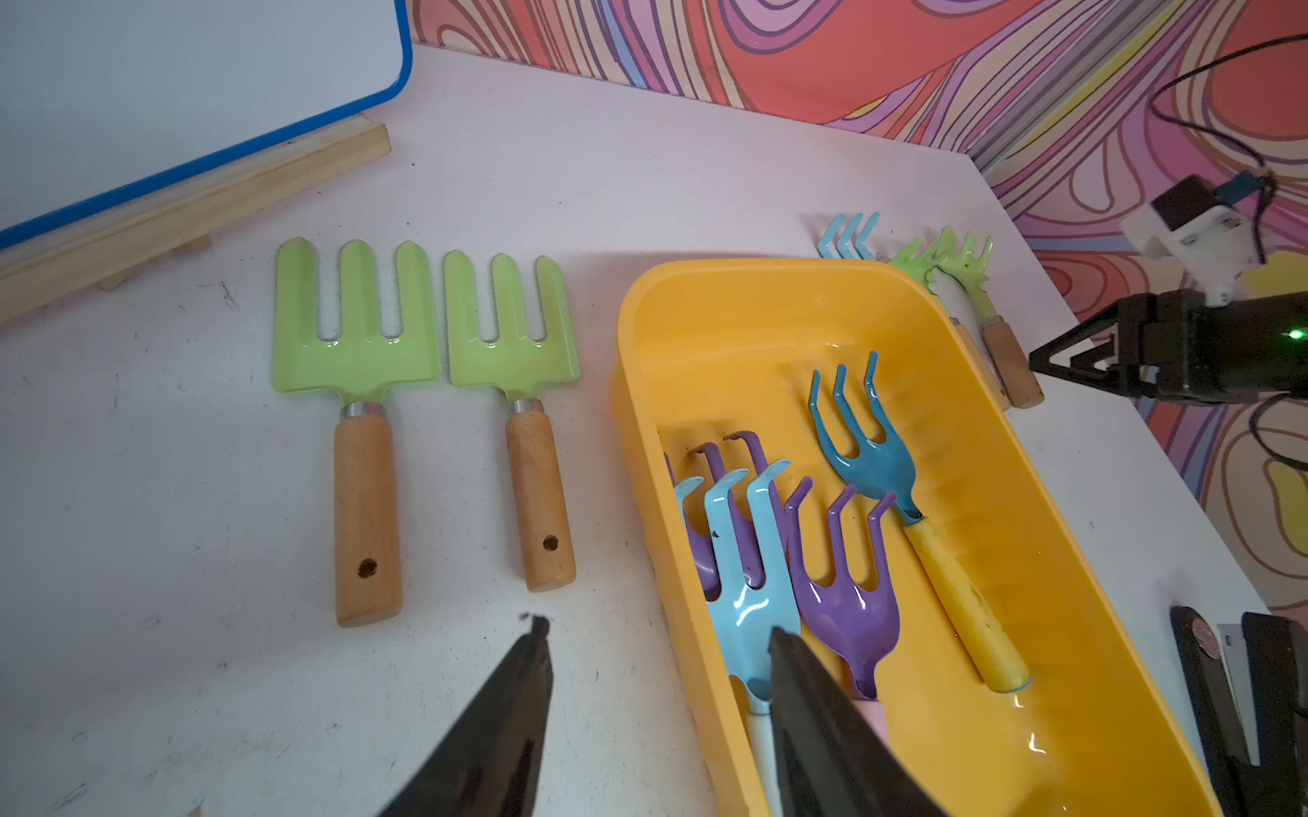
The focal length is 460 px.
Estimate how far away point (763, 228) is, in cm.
39.9
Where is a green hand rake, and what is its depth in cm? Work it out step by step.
Location: (356, 364)
Edge pixels: (349, 626), (360, 241)
Apparent span = sqrt((360 - 349)**2 + (626 - 241)**2) = 385 px
True span ~ 18.5 cm
Depth = focal length * true span / apparent span = 460 * 18.5 / 385 = 22.1 cm
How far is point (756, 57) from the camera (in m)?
0.461
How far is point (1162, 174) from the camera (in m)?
0.536
